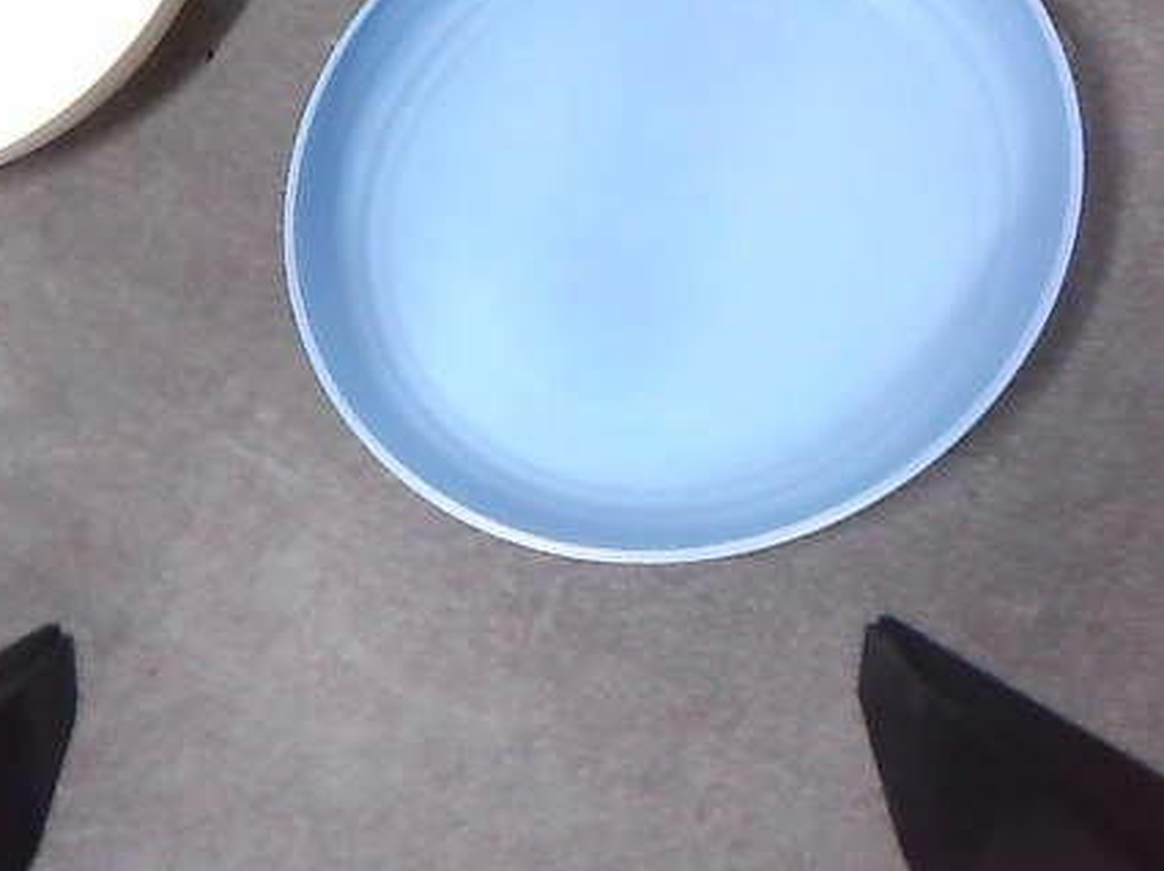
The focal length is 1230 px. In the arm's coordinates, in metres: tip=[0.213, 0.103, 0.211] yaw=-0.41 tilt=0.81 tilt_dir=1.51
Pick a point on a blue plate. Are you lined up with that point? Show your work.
Blue plate: at (686, 193)
Spot straight below the gripper: (739, 773)
Error right in the image ≈ -0.002 m
Error up in the image ≈ 0.147 m
Image right, in the arm's axes = (cos(yaw), sin(yaw)) = (cos(-0.41), sin(-0.41)) = (0.917, -0.399)
Image up, in the arm's axes = (-sin(yaw), cos(yaw)) = (0.399, 0.917)
Move = error right · image right + error up · image up = -0.002 · (0.917, -0.399) + 0.147 · (0.399, 0.917) = (0.057, 0.136) m
Target = tip + move = (0.213, 0.103) + (0.057, 0.136) = (0.270, 0.239) m
Length of the move = √(0.057² + 0.136²) = 0.147 m
Lined up (within 0.02 m)? 0.147 ≥ 0.02, so no
